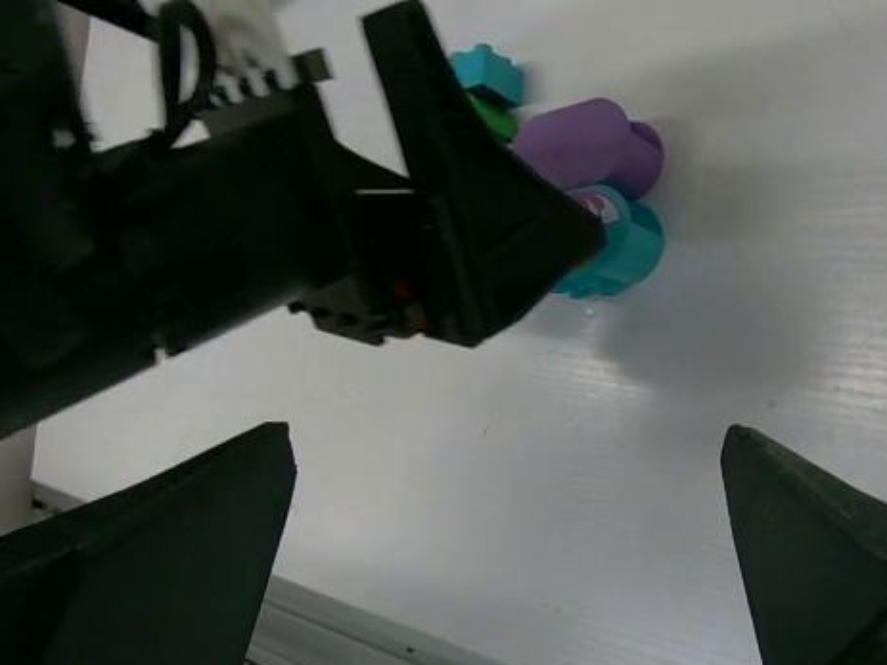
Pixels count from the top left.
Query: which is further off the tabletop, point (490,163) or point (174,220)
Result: point (174,220)
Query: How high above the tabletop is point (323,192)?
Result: about 15.9 centimeters
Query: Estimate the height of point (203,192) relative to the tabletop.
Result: about 18.8 centimeters
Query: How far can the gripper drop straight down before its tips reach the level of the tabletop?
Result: about 17.5 centimeters
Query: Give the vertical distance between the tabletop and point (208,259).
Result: about 18.4 centimeters
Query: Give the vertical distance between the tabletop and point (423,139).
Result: about 14.6 centimeters
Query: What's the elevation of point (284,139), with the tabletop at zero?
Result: about 16.9 centimeters
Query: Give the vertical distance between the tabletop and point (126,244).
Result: about 20.4 centimeters
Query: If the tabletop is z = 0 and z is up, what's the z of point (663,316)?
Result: about 0.0 centimeters
